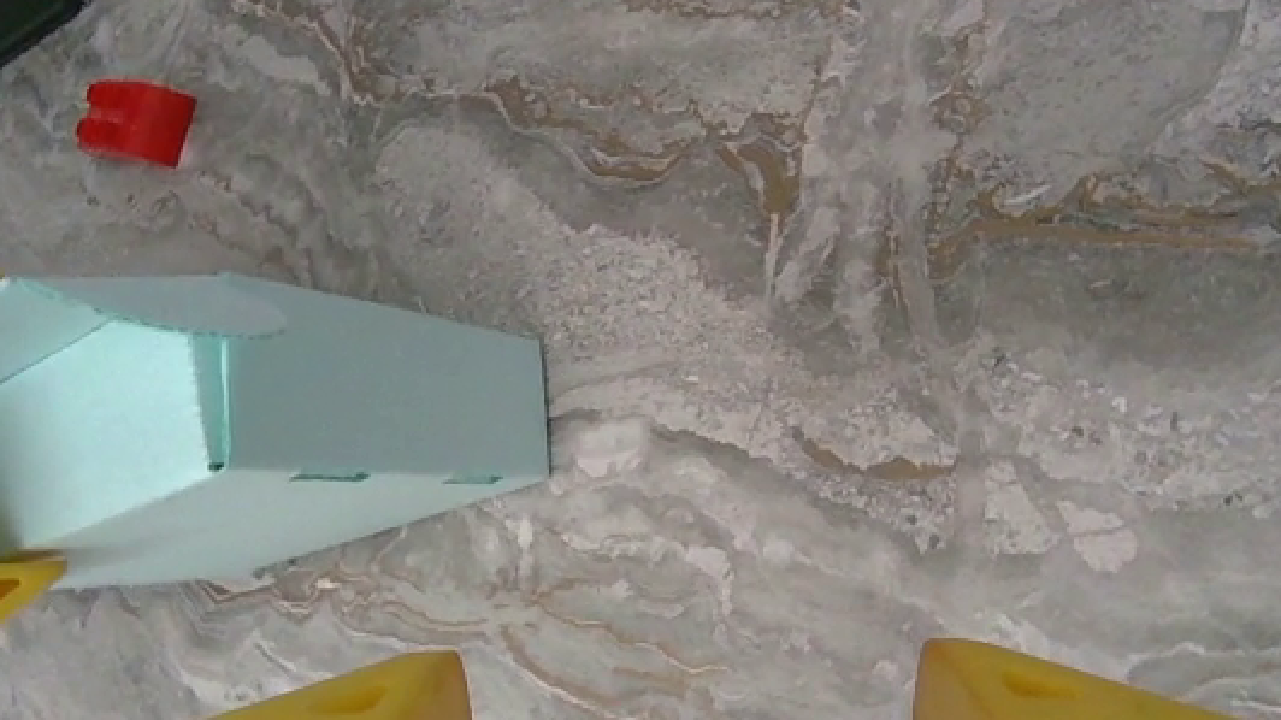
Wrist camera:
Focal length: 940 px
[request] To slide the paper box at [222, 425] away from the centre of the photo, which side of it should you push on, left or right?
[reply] Right.
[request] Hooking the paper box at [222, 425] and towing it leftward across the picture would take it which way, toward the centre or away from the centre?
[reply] Away from the centre.
